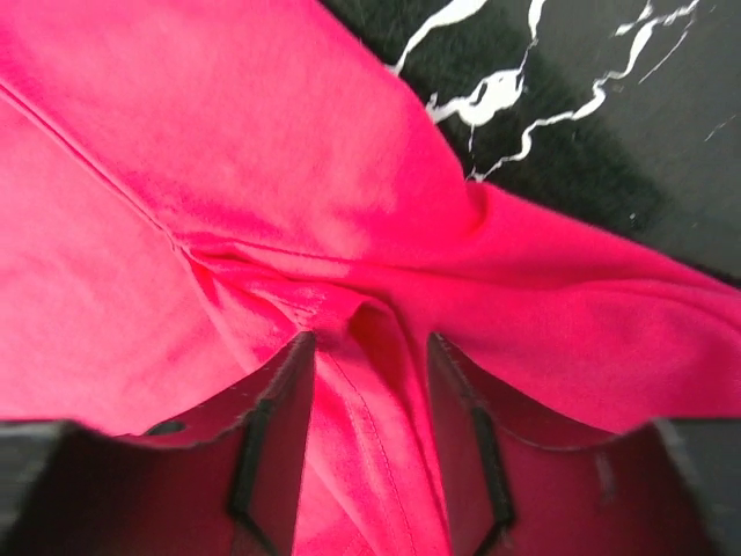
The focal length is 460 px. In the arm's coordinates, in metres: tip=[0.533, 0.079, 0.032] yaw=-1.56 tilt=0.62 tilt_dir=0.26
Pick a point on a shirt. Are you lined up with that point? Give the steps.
Shirt: at (230, 150)
Where the gripper would land if lowered straight down: (374, 331)
Offset right in the image: about -0.051 m
Offset up in the image: about 0.062 m
Image right, in the arm's axes = (cos(yaw), sin(yaw)) = (cos(-1.56), sin(-1.56)) = (0.011, -1.000)
Image up, in the arm's axes = (-sin(yaw), cos(yaw)) = (1.000, 0.011)
Move = offset right * image right + offset up * image up = -0.051 * (0.011, -1.000) + 0.062 * (1.000, 0.011) = (0.061, 0.052) m
New position = tip + move = (0.533, 0.079) + (0.061, 0.052) = (0.594, 0.131) m
Length of the move = sqrt(0.061^2 + 0.052^2) = 0.080 m
Lined up (within 0.02 m)? 0.080 >= 0.02, so no
